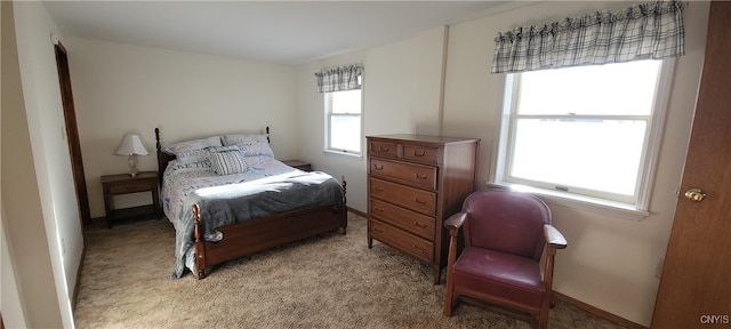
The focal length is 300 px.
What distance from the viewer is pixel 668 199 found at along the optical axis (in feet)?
5.54

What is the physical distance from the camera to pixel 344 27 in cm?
266

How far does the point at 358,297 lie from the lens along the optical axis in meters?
2.13

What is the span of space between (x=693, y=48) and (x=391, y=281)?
2.28 meters

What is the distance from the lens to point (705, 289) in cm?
153

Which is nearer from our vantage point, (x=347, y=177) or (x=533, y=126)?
(x=533, y=126)

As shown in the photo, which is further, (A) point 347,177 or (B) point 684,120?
(A) point 347,177

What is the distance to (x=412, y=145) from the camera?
89.8 inches

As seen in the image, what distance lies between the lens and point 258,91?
4.36m

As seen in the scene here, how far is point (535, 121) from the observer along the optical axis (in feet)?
7.34

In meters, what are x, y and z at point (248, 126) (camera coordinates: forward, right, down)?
(4.36, -1.72, -0.56)

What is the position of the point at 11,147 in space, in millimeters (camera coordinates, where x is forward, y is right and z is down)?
(1222, -1454, -68)

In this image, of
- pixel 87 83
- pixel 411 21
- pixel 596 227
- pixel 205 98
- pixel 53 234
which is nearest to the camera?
pixel 53 234

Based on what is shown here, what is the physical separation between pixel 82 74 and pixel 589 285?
16.5 feet

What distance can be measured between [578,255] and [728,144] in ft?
3.23

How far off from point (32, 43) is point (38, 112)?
0.49m

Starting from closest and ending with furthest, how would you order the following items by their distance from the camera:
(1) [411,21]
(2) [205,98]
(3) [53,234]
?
(3) [53,234] < (1) [411,21] < (2) [205,98]

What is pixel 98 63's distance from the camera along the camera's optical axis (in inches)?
127

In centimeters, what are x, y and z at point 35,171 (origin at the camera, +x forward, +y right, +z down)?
(128, -142, 3)

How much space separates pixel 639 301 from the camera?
72.2 inches

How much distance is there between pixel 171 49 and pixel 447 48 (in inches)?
128

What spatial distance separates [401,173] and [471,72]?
3.31ft

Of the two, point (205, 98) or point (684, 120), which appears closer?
point (684, 120)
